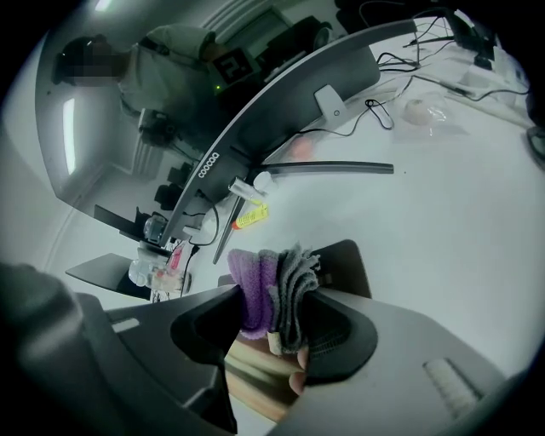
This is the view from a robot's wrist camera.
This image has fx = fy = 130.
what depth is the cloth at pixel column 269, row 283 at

3.6 in

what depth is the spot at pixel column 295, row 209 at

6.5 in

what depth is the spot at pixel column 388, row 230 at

3.4 in

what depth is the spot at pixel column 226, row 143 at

4.9 in

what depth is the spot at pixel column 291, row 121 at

7.3 in

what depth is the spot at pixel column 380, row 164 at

3.9 in

